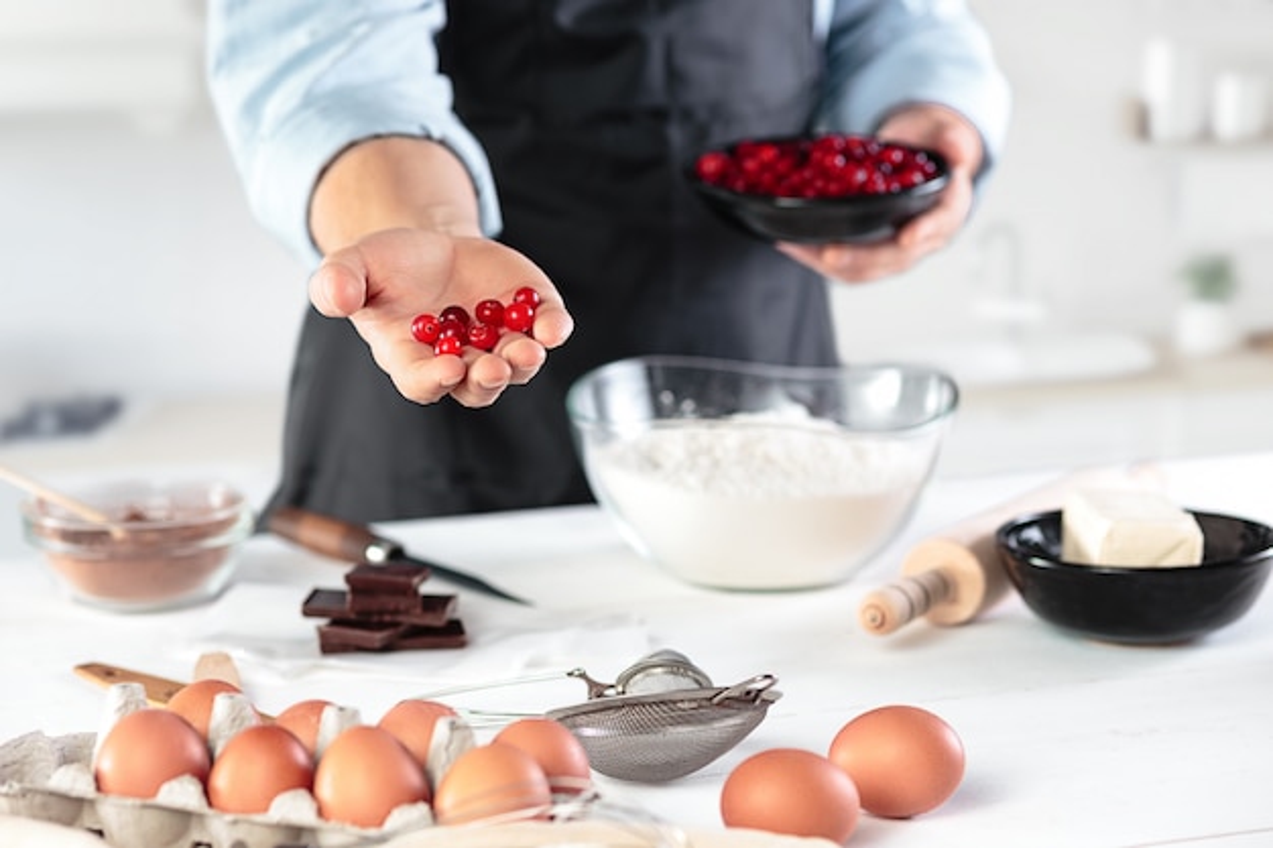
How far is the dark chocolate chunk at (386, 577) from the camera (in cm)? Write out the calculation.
Endpoints: (344, 575), (426, 579)
Real span ~ 4.3 cm
Span in the image = sqrt((426 - 344)**2 + (579 - 575)**2) = 82 px
Focal length ~ 2560 px
Depth = focal length * real span / span in the image = 2560 * 4.3 / 82 = 134.2 cm
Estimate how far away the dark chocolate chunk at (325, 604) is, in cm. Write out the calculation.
Endpoints: (302, 603), (348, 606)
Real span ~ 2.4 cm
Span in the image = sqrt((348 - 302)**2 + (606 - 603)**2) = 46 px
Depth = focal length * real span / span in the image = 2560 * 2.4 / 46 = 133.6 cm
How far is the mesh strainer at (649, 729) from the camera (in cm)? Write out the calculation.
Endpoints: (546, 716), (776, 688)
Real span ~ 10.0 cm
Span in the image = sqrt((776 - 546)**2 + (716 - 688)**2) = 232 px
Depth = focal length * real span / span in the image = 2560 * 10.0 / 232 = 110.3 cm
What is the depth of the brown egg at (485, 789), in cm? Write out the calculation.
Endpoints: (433, 808), (549, 782)
Real span ~ 4.5 cm
Span in the image = sqrt((549 - 433)**2 + (808 - 782)**2) = 119 px
Depth = focal length * real span / span in the image = 2560 * 4.5 / 119 = 96.8 cm
